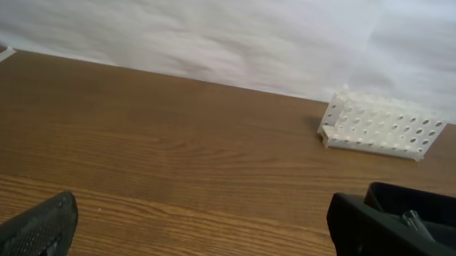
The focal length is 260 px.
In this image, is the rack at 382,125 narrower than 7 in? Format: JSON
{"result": true}
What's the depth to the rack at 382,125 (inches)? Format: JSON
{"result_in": 17.4}
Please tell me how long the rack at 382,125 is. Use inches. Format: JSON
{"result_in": 7.9}
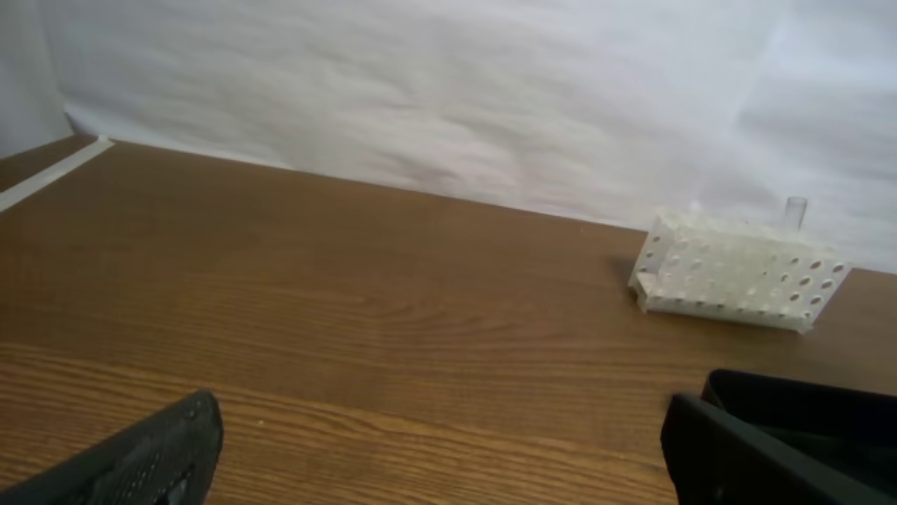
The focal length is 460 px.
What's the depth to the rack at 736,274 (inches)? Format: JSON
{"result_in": 17.5}
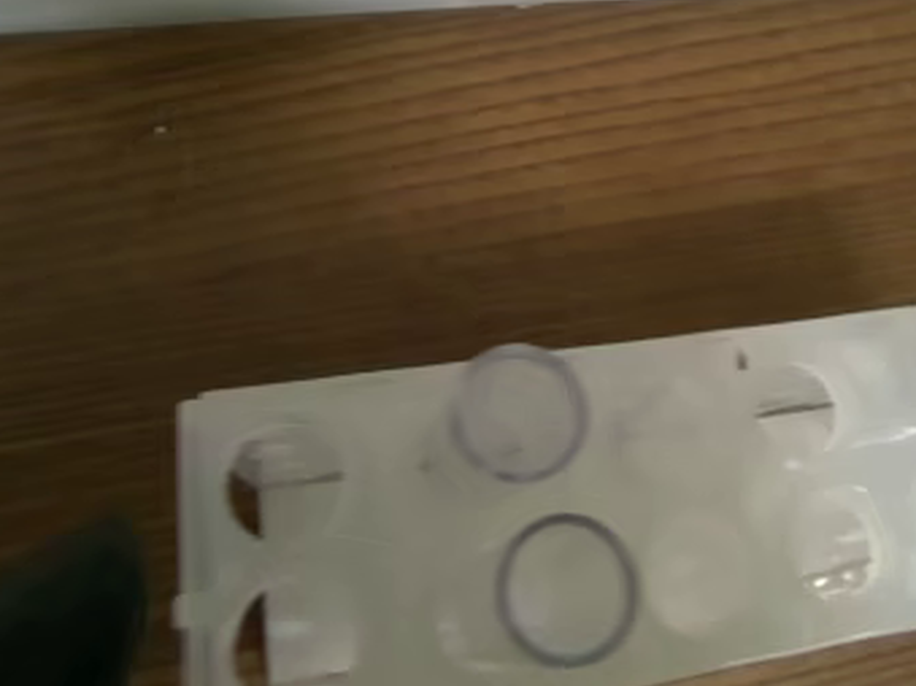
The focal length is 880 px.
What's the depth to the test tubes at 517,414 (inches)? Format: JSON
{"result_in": 5.7}
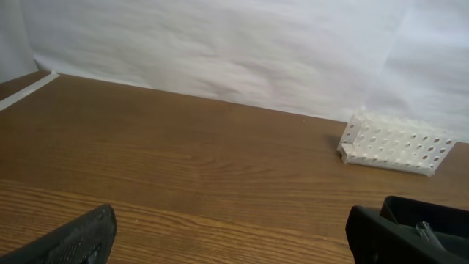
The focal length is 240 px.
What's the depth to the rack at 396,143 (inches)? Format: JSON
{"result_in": 17.4}
